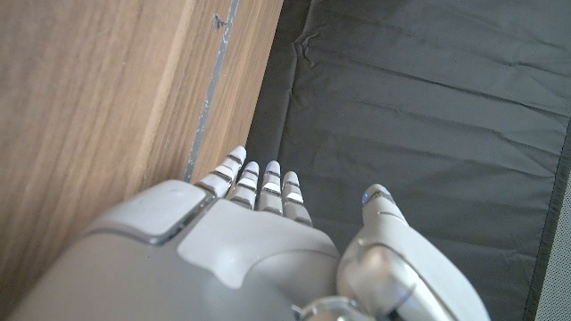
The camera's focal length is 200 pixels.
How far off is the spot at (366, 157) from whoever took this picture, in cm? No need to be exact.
Looks like 51 cm.

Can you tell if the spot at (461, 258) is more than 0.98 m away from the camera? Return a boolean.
false

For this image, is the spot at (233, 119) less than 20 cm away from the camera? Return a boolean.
false

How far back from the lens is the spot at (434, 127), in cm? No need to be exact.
Estimated at 52 cm.

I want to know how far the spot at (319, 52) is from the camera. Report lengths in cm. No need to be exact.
Approximately 51 cm.

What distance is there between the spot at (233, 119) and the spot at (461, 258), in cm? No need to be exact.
Around 66 cm.

